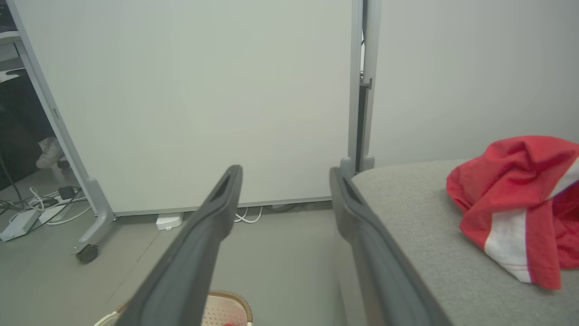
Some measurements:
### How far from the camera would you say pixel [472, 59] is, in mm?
Around 648 millimeters.

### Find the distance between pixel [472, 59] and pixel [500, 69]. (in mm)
Just about 106 millimeters.

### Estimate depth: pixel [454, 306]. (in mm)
Approximately 210 millimeters.

